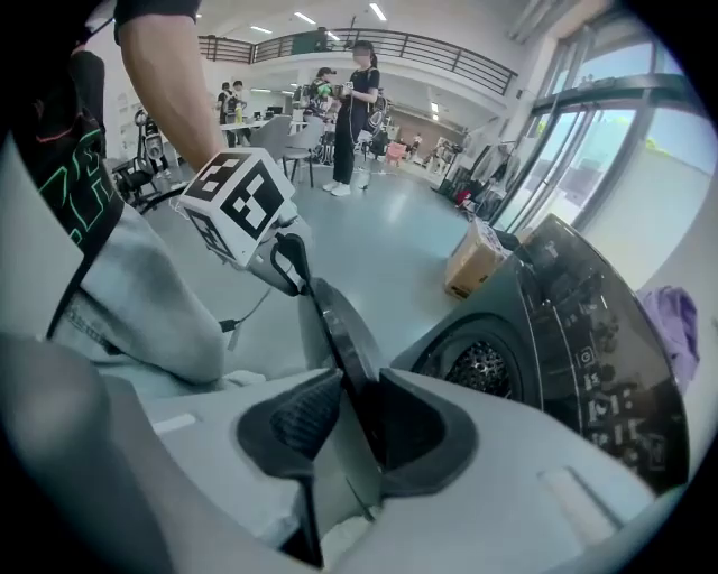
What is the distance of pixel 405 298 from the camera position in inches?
45.17

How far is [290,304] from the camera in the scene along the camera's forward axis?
36.68 inches

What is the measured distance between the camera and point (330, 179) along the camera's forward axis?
2275mm

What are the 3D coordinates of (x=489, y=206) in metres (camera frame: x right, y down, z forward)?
(2.145, -1.353, 2.264)

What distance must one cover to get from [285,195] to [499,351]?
0.40 meters

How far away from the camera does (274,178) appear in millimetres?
138

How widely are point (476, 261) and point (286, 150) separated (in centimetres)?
180.0

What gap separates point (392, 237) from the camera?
162.0 cm

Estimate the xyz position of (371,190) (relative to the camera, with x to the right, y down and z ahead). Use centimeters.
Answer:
(17.4, -150.6, 238.9)

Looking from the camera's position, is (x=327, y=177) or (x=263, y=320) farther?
(x=327, y=177)

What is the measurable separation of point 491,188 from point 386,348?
2994 mm

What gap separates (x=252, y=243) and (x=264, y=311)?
33.77 inches

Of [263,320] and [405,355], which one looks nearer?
[405,355]

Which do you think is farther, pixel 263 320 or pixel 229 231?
pixel 263 320

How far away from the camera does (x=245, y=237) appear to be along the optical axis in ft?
0.45

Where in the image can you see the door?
(337, 318)

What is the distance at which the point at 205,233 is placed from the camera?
5.03 inches

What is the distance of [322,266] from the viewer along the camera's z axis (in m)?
1.17
